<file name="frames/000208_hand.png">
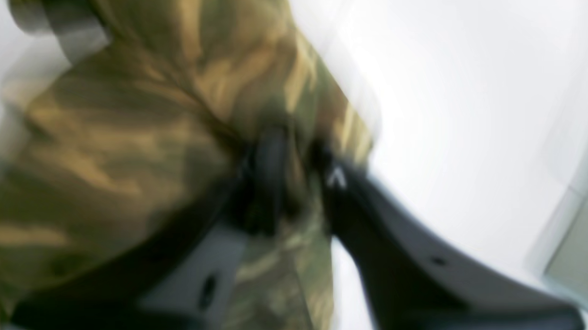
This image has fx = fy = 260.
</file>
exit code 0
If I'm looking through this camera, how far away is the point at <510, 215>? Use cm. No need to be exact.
28 centimeters
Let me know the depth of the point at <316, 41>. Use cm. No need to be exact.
22 centimeters
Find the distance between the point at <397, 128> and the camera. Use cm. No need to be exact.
24 centimeters
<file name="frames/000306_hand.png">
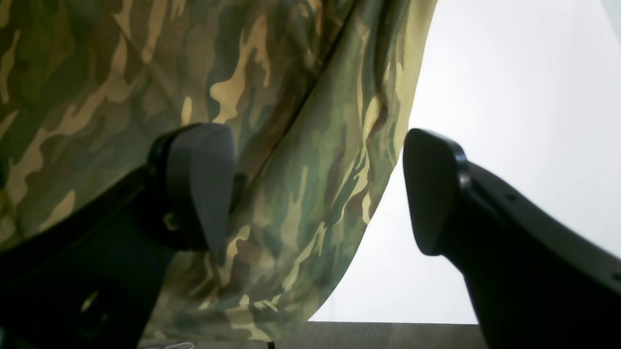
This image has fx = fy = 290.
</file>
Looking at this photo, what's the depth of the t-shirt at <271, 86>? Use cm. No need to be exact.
20 centimeters
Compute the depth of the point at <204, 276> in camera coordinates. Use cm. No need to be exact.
21 centimeters
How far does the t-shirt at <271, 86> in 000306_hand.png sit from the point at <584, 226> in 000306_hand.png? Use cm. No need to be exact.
40 centimeters
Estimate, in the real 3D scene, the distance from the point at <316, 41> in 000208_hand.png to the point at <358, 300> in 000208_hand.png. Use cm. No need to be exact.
26 centimeters
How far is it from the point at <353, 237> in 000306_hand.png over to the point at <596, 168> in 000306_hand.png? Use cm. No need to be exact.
30 centimeters
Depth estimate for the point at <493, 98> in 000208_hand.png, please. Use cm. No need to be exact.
25 centimeters
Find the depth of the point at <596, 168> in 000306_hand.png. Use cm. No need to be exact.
32 centimeters
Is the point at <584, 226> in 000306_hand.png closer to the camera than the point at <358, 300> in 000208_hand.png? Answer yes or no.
no
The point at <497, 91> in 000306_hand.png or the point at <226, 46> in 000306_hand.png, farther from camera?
the point at <497, 91> in 000306_hand.png
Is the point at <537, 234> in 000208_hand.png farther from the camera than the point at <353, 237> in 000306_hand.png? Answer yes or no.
yes
